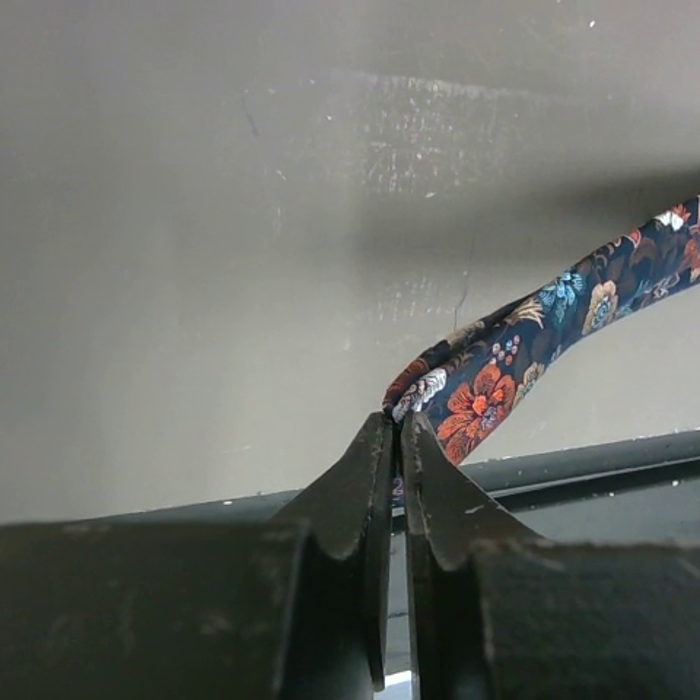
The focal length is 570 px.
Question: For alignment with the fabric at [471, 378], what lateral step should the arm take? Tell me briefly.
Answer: From here, 2.1 centimeters right.

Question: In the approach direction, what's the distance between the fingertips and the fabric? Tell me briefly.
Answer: The fabric is 1.9 centimeters ahead.

